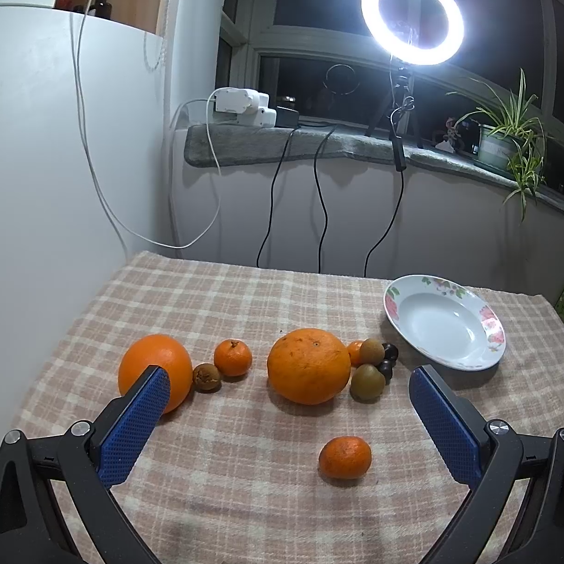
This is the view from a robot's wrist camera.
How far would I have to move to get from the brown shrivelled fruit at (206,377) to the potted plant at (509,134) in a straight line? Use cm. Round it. approx. 76 cm
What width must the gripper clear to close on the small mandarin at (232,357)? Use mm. approx. 37 mm
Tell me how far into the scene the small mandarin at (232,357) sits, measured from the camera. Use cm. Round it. approx. 26 cm
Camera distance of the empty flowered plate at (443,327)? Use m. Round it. approx. 0.34 m
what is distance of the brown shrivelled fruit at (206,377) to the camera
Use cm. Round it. approx. 24 cm
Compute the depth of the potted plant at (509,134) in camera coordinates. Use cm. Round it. approx. 45 cm
